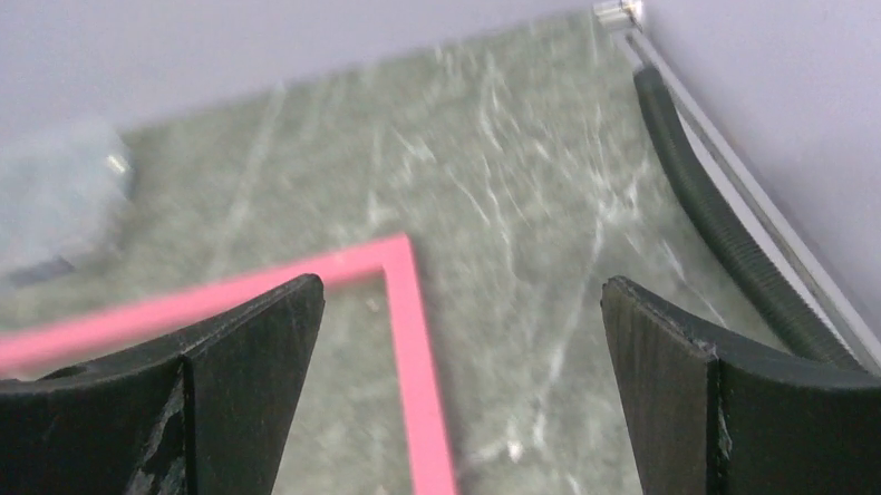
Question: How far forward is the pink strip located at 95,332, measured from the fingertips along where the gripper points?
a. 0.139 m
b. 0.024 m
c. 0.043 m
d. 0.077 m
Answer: d

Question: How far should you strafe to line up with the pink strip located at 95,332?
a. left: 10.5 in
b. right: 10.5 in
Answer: a

